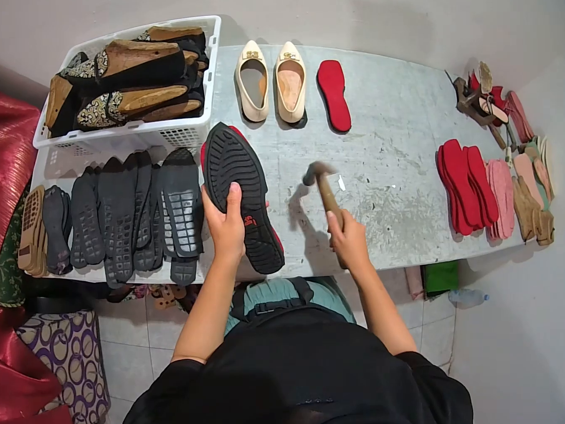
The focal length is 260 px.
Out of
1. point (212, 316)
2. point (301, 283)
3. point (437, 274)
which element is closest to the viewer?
point (212, 316)

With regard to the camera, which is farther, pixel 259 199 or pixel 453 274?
pixel 453 274

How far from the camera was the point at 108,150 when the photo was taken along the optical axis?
551mm

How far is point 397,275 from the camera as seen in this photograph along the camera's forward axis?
4.317 feet

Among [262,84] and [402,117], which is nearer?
[262,84]

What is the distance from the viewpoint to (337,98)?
0.63 m

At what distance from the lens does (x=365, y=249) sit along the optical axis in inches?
17.27

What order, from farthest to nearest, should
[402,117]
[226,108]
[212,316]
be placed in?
[402,117] → [226,108] → [212,316]

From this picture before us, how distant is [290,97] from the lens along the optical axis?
61.6 centimetres

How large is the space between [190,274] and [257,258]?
0.659 ft

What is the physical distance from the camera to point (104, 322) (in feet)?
3.56

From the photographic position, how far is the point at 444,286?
52.63 inches

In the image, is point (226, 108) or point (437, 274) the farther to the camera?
point (437, 274)

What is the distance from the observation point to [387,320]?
368mm

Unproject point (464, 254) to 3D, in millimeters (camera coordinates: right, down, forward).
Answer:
(533, 115, 599)

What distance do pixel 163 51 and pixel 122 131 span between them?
0.579 feet

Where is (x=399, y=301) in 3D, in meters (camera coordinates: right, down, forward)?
(0.713, 0.520, 1.354)

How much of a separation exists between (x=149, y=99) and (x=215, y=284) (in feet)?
1.10

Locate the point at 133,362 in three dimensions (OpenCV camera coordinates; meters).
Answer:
(-0.813, 0.854, 1.086)

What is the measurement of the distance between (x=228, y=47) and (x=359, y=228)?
2.085ft

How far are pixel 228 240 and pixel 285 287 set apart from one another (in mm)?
145

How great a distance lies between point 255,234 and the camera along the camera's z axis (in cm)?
39.2

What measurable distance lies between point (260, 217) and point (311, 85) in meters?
0.47
